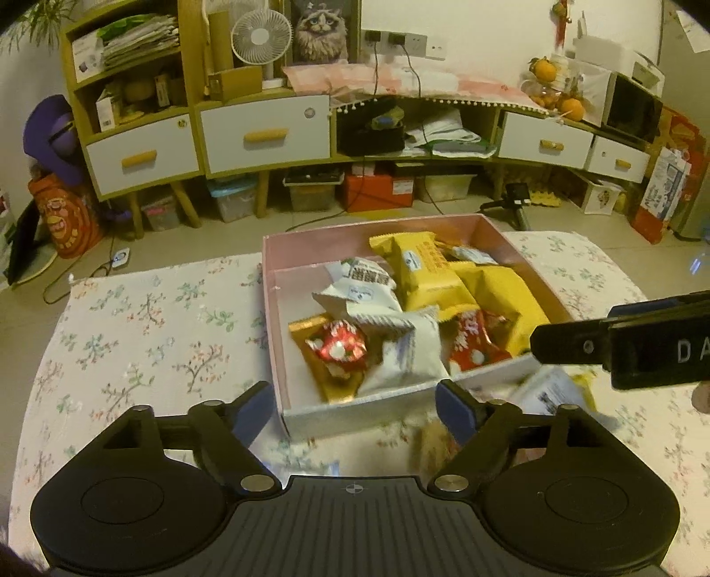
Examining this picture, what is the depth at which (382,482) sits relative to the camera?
0.061 meters

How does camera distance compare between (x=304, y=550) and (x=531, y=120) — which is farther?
(x=531, y=120)

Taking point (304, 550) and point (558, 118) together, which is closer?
point (304, 550)

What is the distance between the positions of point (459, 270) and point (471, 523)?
10.71 inches

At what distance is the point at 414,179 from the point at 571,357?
1.070m

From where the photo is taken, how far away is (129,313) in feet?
1.000

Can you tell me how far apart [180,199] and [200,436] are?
1.067m

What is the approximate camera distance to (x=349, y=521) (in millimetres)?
50

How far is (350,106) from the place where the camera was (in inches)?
31.87

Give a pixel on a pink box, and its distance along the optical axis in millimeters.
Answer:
(271,311), 257 millimeters

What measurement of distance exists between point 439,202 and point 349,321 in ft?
3.356

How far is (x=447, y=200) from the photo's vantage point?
1138mm

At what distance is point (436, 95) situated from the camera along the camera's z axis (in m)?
0.824

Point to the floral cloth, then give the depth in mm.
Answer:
(147,337), 284 mm

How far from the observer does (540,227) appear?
1.072m

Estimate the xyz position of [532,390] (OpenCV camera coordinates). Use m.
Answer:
(0.134, 0.064, 0.221)

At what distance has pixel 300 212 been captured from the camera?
1.066m

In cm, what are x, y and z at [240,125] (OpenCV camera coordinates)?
(-32.1, -50.6, 78.3)
